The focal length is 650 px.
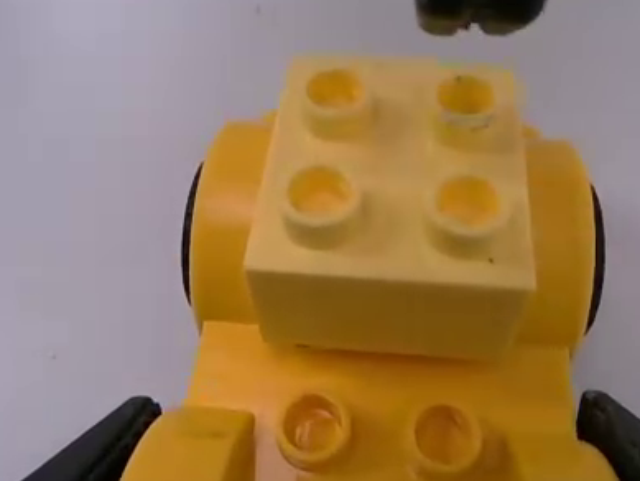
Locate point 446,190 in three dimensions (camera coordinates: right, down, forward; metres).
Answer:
(0.015, -0.006, 0.075)

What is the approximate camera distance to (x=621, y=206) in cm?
11.9

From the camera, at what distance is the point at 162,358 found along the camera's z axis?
118 millimetres

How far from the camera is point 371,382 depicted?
8.7cm

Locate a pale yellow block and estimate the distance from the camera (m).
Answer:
(389, 303), 0.077 m

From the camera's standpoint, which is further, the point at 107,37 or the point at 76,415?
the point at 107,37

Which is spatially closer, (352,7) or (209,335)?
(209,335)

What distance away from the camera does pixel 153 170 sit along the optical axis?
13.9cm

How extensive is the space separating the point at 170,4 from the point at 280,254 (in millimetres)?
112

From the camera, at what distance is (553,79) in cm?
13.6

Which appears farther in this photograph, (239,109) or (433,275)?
(239,109)

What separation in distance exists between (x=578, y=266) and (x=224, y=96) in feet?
0.295

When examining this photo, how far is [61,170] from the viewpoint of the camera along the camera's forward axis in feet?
0.464

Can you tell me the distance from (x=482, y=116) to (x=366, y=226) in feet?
0.067

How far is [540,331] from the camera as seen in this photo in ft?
0.295

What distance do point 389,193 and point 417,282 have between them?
0.011 metres

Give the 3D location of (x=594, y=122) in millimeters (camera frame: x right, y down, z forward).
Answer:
(57, -24, 129)

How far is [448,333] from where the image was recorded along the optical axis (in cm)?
8.1
